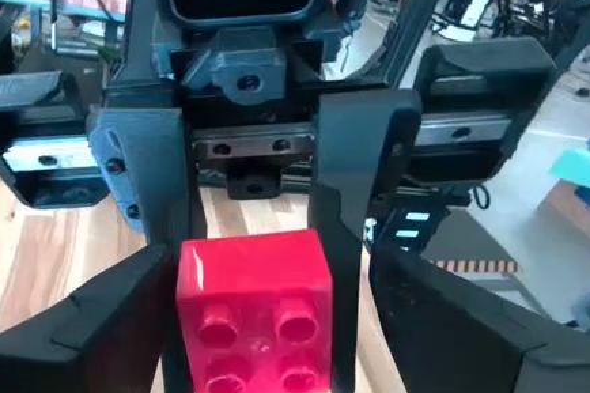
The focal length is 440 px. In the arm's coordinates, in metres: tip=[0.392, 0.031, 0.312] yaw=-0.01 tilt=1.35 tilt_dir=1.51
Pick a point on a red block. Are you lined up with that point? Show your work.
Red block: at (256, 284)
Going straight down, the gripper lands at: (280, 264)
Offset right in the image ≈ -0.008 m
Offset up in the image ≈ -0.016 m
Image right, in the arm's axes = (cos(yaw), sin(yaw)) = (cos(-0.01), sin(-0.01)) = (1.000, -0.010)
Image up, in the arm's axes = (-sin(yaw), cos(yaw)) = (0.010, 1.000)
Move = offset right × image right + offset up × image up = -0.008 × (1.000, -0.010) + (-0.016) × (0.010, 1.000) = (-0.008, -0.016) m
Goal = tip + move = (0.392, 0.031) + (-0.008, -0.016) = (0.384, 0.015) m
Length of the move = √((-0.008)² + (-0.016)²) = 0.018 m
Lined up (within 0.02 m)? 0.018 < 0.02, so yes
